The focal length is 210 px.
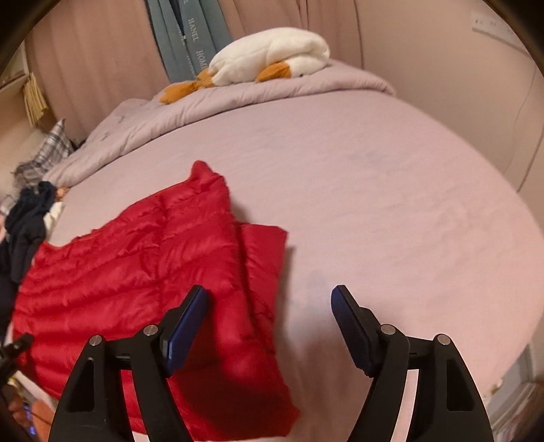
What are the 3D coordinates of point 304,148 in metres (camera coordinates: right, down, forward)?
(0.061, -0.156, 0.359)

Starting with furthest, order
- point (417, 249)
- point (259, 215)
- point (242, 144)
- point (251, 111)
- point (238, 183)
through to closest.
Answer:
point (251, 111)
point (242, 144)
point (238, 183)
point (259, 215)
point (417, 249)

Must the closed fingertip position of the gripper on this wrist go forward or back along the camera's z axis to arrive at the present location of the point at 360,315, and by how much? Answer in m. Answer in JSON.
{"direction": "back", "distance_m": 0.047}

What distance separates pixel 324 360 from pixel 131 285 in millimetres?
170

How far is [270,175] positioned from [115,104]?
152.5 cm

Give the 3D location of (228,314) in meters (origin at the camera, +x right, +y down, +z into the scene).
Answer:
(-0.025, 0.046, 0.113)

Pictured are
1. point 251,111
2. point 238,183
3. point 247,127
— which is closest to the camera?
point 238,183

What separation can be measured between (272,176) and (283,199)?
5.9 centimetres

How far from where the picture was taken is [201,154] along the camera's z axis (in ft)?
1.401

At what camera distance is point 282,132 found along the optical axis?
1.380 feet

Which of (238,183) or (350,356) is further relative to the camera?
(238,183)

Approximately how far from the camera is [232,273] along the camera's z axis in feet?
0.427

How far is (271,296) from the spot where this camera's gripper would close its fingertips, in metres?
0.019

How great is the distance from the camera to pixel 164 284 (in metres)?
0.138

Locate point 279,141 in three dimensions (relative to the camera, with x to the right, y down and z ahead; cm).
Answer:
(1.7, -18.5, 39.1)

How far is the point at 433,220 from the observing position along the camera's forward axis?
20.9 centimetres

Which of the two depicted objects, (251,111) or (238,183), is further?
(251,111)

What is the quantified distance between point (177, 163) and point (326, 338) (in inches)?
17.71

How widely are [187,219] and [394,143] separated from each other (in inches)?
15.01

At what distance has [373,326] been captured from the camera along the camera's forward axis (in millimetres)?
75

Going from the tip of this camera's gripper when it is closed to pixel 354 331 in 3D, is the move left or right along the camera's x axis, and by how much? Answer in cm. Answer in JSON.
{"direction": "right", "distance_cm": 3.5}

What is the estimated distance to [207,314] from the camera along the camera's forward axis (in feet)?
0.376

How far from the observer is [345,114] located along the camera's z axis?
0.439 meters

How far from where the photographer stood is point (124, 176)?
1.561ft

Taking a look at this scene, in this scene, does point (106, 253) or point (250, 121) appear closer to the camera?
point (106, 253)

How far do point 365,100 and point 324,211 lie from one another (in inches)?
19.74

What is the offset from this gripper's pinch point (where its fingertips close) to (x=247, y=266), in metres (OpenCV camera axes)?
(-0.018, -0.013, 0.020)
